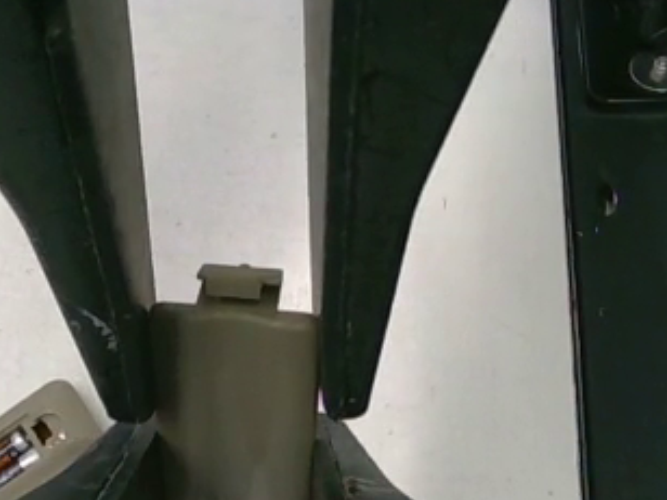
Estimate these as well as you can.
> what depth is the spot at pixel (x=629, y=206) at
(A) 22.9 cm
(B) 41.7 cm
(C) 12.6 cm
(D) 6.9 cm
B
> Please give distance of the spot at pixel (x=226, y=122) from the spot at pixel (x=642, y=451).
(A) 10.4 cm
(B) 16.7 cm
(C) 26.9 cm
C
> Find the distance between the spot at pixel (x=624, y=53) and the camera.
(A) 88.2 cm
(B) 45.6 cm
B
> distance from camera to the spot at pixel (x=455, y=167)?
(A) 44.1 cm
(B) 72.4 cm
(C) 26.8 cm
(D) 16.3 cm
A
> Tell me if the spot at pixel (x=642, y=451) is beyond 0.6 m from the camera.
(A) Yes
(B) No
B
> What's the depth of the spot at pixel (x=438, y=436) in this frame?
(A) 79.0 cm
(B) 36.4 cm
B
